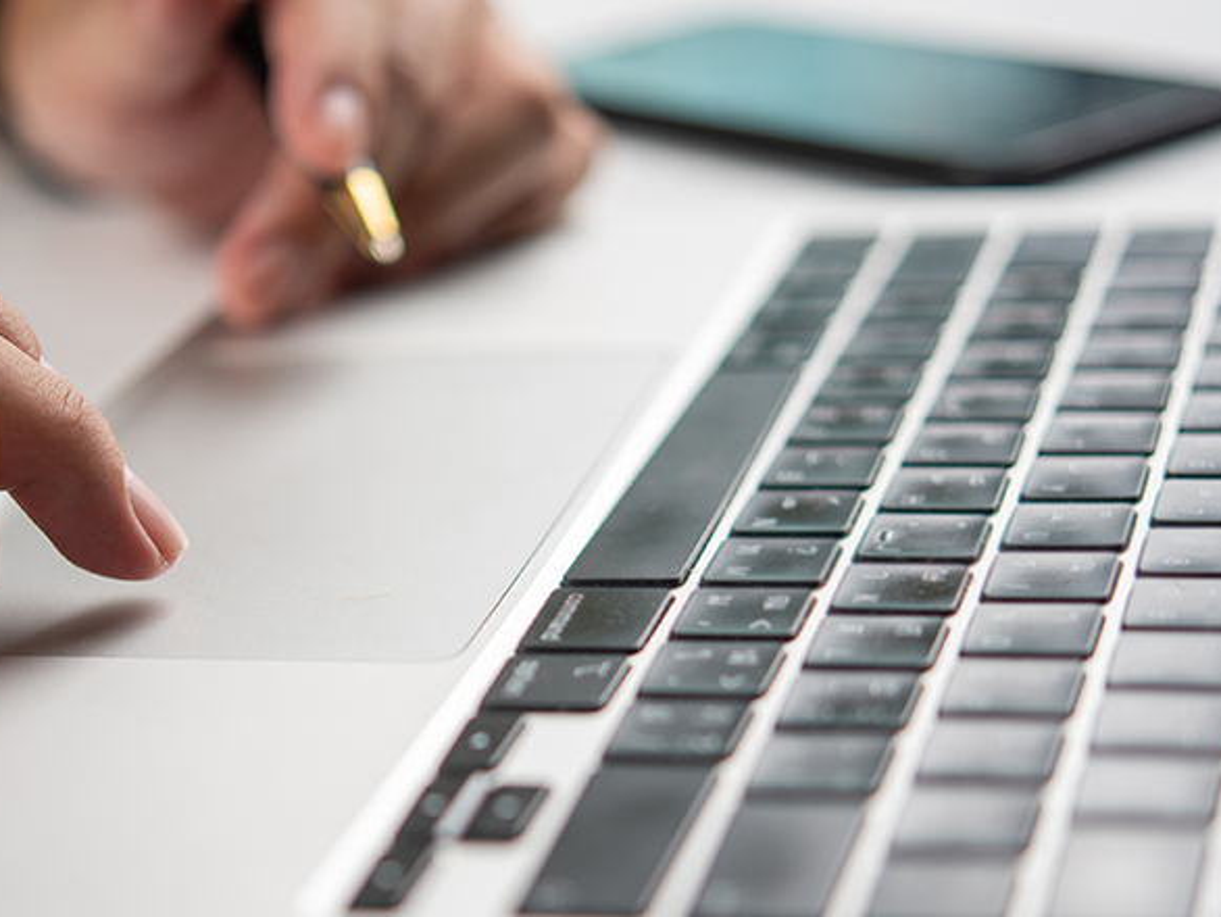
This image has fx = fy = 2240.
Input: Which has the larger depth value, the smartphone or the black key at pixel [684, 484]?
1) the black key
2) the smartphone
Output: 2)
